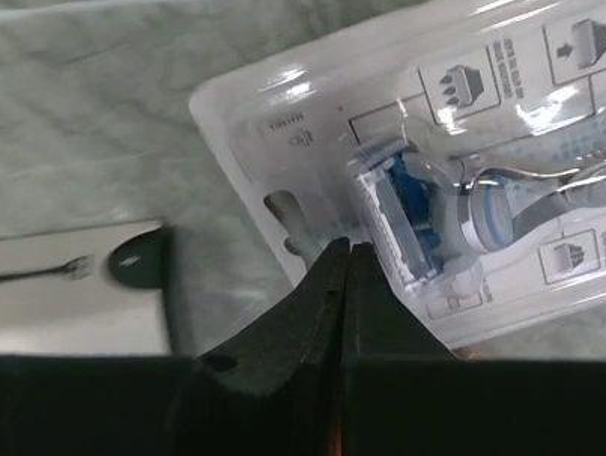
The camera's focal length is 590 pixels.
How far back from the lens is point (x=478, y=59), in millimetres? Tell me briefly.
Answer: 127 millimetres from the camera.
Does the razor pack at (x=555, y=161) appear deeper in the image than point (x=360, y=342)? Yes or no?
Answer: Yes.
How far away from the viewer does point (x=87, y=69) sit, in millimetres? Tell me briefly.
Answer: Its depth is about 127 millimetres.
